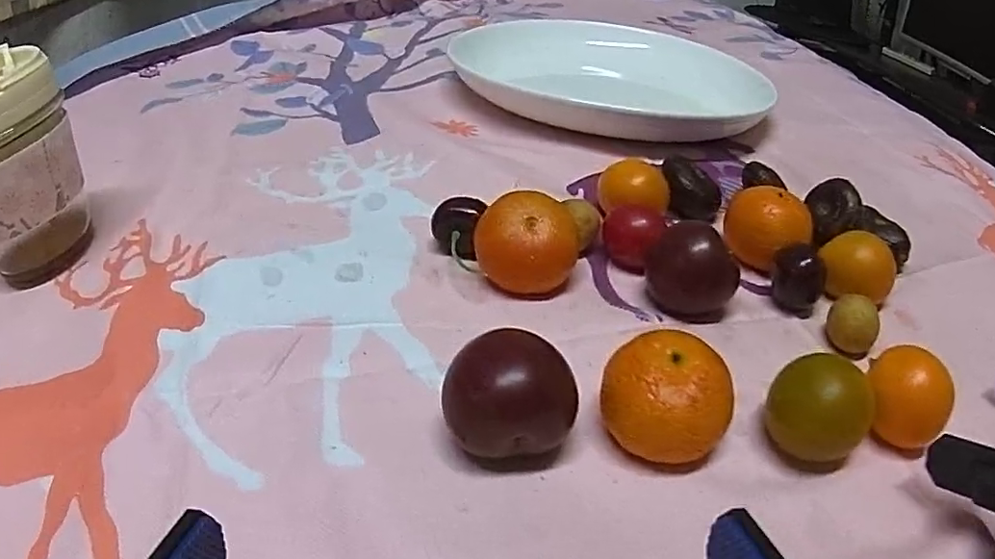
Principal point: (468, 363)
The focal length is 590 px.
> Please state where the dark plum is relative to the camera as three numbers (x, y, z) in metres, using axes x right, y down, z forward.
(0.013, 0.012, 0.168)
